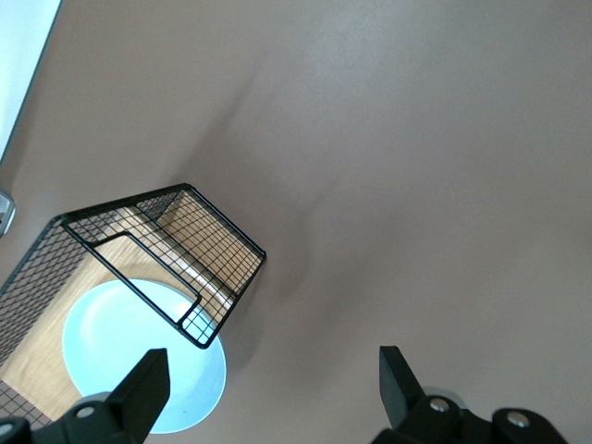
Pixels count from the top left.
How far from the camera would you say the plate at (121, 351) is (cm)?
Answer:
39.7
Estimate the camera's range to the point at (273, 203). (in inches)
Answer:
20.0
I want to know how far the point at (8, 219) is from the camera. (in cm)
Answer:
56.3
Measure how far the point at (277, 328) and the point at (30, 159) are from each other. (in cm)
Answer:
45.7
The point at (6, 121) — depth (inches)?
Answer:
20.8
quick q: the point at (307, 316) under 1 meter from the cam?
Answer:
yes
